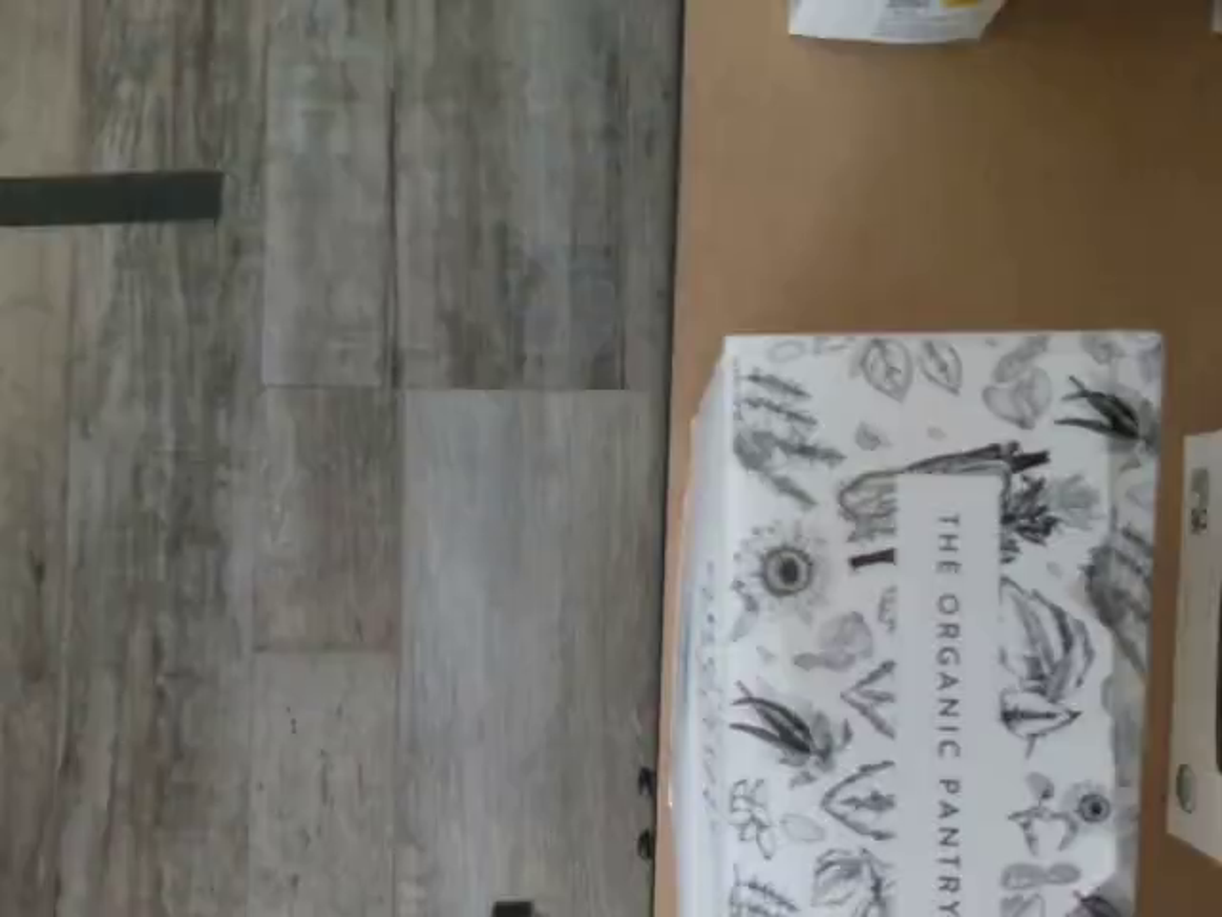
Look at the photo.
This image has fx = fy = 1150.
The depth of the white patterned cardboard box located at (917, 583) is 165 mm.
